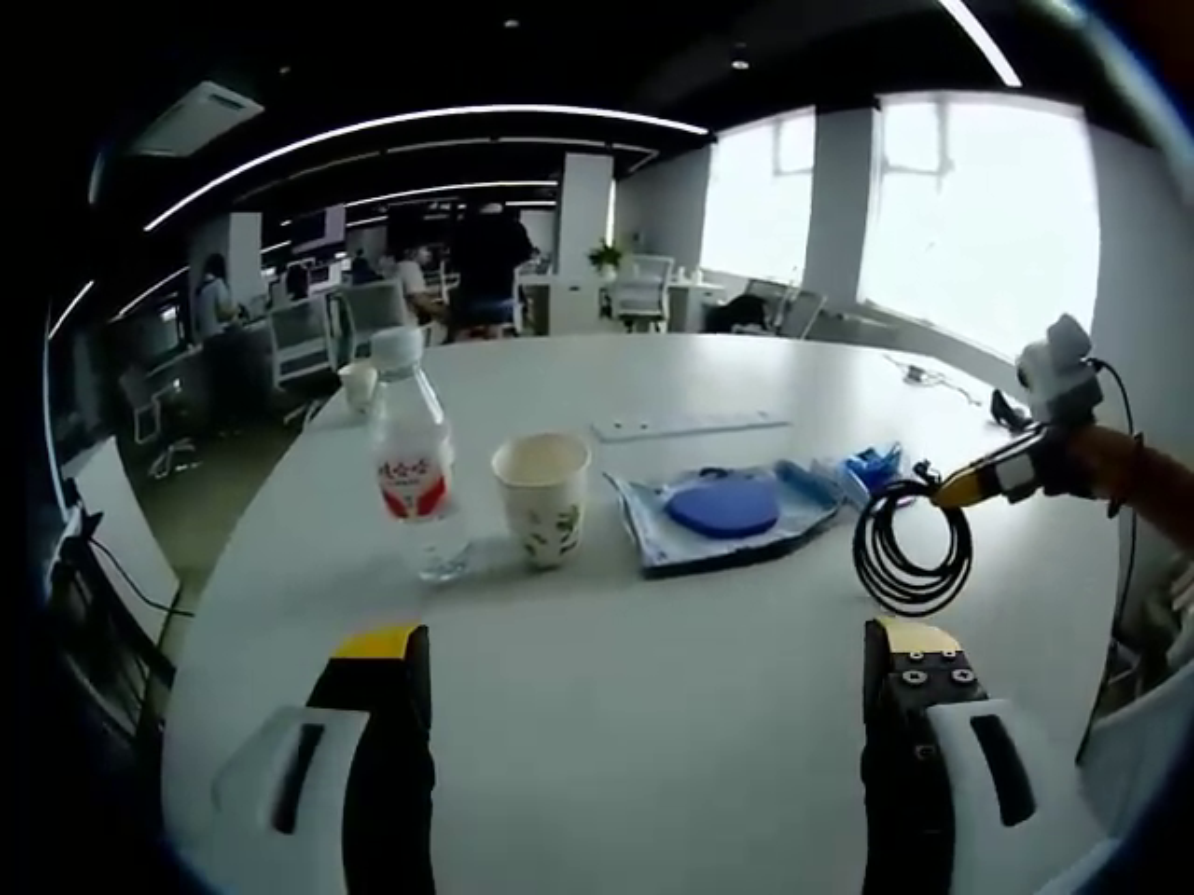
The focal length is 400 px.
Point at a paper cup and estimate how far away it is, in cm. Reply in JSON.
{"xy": [543, 495], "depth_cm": 24.5}
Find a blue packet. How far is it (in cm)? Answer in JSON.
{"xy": [868, 467], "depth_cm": 39.3}
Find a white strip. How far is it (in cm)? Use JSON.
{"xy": [691, 424], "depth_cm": 52.7}
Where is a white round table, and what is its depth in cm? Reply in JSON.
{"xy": [616, 744], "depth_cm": 16.9}
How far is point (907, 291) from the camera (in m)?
1.962
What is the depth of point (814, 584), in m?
0.279
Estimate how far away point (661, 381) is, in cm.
67.9
